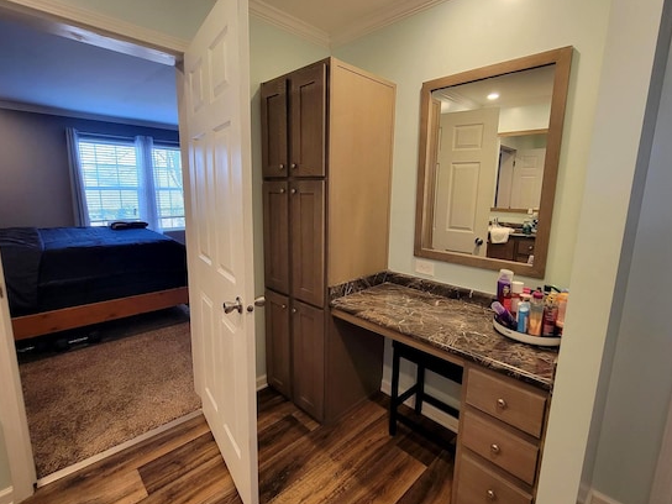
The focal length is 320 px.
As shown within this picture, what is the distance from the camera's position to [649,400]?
4.37 ft

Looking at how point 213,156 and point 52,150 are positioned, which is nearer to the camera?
point 213,156

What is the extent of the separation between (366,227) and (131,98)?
385 cm

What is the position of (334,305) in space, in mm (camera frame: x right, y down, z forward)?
(-13, 299, 1828)

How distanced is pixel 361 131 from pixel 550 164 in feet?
3.12

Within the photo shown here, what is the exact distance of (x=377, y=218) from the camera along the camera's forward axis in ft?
6.73

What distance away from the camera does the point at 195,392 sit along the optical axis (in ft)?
7.47

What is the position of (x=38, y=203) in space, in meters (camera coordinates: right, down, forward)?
(-4.42, -0.73, 4.76)

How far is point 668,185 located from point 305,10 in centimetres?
204

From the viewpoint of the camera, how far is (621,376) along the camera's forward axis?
1.37m

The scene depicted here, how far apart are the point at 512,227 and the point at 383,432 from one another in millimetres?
1385

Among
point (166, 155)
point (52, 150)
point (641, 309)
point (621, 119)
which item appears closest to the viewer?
point (621, 119)

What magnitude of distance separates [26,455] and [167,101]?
4.04 meters

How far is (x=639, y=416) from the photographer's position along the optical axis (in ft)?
4.46

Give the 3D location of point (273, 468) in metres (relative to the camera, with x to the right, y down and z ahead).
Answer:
(-0.32, 1.12, 1.70)

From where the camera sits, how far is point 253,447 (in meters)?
1.36

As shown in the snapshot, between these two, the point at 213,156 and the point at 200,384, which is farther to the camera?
the point at 200,384

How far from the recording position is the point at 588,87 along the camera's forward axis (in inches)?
52.9

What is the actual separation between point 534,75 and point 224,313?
1.79 metres

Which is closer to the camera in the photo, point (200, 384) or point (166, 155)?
point (200, 384)

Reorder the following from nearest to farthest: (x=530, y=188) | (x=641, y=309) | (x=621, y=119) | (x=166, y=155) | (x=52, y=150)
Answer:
(x=621, y=119) → (x=641, y=309) → (x=530, y=188) → (x=52, y=150) → (x=166, y=155)

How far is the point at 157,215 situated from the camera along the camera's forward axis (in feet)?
19.0

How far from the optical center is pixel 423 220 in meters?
1.96
